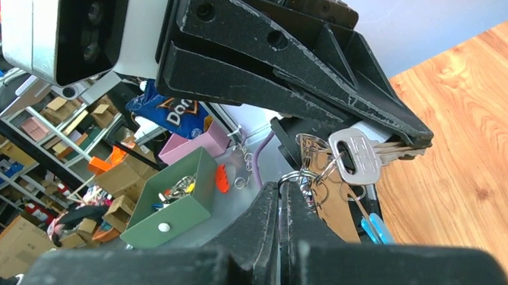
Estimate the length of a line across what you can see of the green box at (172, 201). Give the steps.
Actual size ≈ 21.3 cm
Edge pixels: (125, 230), (215, 175)
Size in the image = sqrt((215 - 125)^2 + (230 - 175)^2) = 105 px
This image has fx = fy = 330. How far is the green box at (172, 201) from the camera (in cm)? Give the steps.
Depth = focal length * actual size / size in the image = 330 * 21.3 / 105 = 66.9 cm
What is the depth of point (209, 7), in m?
0.135
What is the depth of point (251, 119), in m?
0.798
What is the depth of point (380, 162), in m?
0.150
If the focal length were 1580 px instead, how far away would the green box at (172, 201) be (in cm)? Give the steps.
Depth = focal length * actual size / size in the image = 1580 * 21.3 / 105 = 320.5 cm
